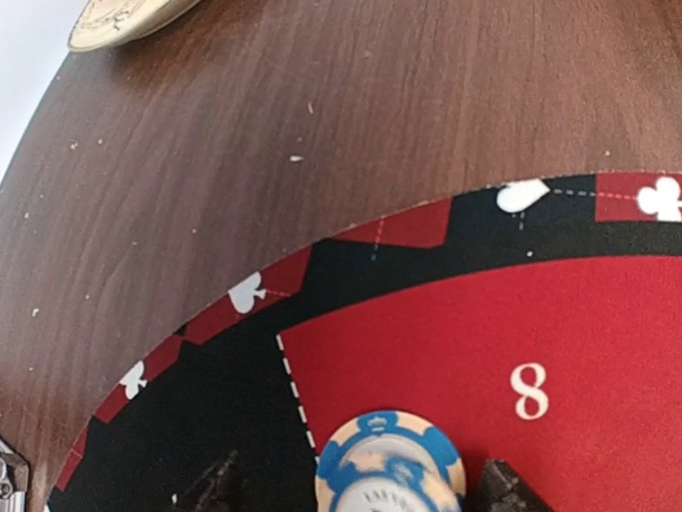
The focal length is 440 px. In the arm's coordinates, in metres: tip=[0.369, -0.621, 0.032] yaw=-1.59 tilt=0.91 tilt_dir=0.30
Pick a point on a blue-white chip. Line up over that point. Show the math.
Blue-white chip: at (384, 504)
Where the gripper would land: (371, 481)
Offset right in the picture ≈ 0.003 m
Offset up in the picture ≈ -0.006 m
Picture right, in the arm's axes = (cos(yaw), sin(yaw)) = (cos(-1.59), sin(-1.59)) = (-0.019, -1.000)
Picture up, in the arm's axes = (-sin(yaw), cos(yaw)) = (1.000, -0.019)
Move = offset right × picture right + offset up × picture up = 0.003 × (-0.019, -1.000) + (-0.006) × (1.000, -0.019) = (-0.006, -0.003) m
Target = tip + move = (0.369, -0.621) + (-0.006, -0.003) = (0.363, -0.624) m
Length of the move = √((-0.006)² + (-0.003)²) = 0.007 m
Lined up before moving (within 0.02 m)? 0.007 < 0.02, so yes
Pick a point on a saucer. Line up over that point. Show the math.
Saucer: at (128, 7)
Where the gripper would land: (371, 481)
Offset right in the picture ≈ -0.197 m
Offset up in the picture ≈ 0.308 m
Picture right, in the arm's axes = (cos(yaw), sin(yaw)) = (cos(-1.59), sin(-1.59)) = (-0.019, -1.000)
Picture up, in the arm's axes = (-sin(yaw), cos(yaw)) = (1.000, -0.019)
Move = offset right × picture right + offset up × picture up = -0.197 × (-0.019, -1.000) + 0.308 × (1.000, -0.019) = (0.312, 0.191) m
Target = tip + move = (0.369, -0.621) + (0.312, 0.191) = (0.681, -0.430) m
Length of the move = √(0.312² + 0.191²) = 0.366 m
Lined up before moving (within 0.02 m)? 0.366 ≥ 0.02, so no
